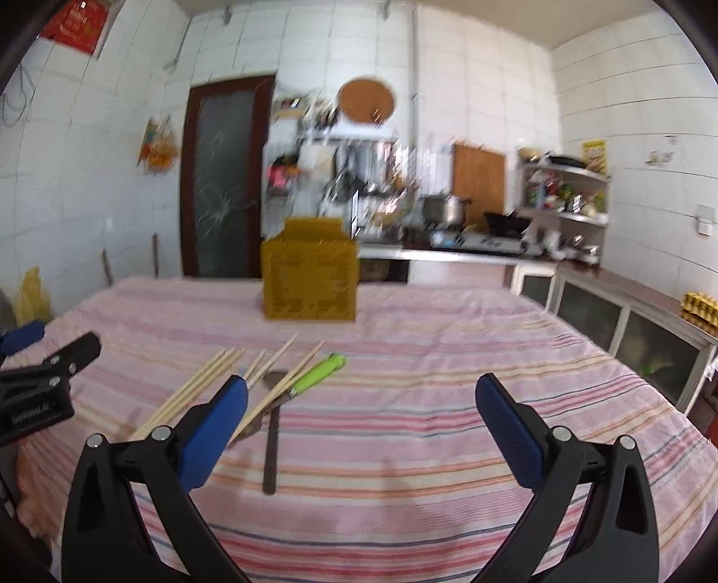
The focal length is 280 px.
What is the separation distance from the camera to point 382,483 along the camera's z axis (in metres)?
0.167

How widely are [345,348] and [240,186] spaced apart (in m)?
1.630

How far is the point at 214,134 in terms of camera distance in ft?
4.738

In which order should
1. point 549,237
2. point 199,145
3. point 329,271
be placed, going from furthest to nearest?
point 549,237 → point 199,145 → point 329,271

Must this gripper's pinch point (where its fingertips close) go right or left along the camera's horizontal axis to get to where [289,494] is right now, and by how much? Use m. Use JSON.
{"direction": "left", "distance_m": 0.050}

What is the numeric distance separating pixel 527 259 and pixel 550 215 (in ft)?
2.864

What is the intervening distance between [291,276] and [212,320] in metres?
0.159

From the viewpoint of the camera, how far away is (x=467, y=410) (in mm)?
245

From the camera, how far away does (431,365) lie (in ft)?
1.075

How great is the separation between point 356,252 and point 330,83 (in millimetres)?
1649

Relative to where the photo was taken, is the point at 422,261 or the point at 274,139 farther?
the point at 274,139

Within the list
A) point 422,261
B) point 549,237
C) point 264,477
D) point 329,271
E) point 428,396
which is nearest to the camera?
point 264,477

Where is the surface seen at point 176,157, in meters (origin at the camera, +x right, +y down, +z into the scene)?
(-1.280, -0.952, 1.433)

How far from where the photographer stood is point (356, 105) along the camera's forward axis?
146.1 cm

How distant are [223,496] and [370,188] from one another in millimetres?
1583

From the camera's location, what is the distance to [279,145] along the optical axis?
4.950 ft

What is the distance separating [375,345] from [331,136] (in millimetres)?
1505

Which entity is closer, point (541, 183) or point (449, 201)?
point (449, 201)

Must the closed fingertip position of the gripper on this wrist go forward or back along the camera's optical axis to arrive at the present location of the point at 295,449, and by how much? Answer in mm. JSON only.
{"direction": "forward", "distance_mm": 67}

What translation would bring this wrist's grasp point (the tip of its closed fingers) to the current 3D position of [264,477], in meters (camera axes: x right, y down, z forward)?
(-0.072, 0.099, 0.033)

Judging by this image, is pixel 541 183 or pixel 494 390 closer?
pixel 494 390

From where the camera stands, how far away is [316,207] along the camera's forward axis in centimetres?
164.9

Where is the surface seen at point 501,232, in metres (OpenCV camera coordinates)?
(0.814, -0.361, 1.426)

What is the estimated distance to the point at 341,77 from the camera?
1.400 meters

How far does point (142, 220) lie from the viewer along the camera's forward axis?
141.8cm

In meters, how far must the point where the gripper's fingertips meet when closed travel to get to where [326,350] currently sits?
0.234

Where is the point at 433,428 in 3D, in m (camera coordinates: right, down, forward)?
(0.067, 0.122, 0.224)
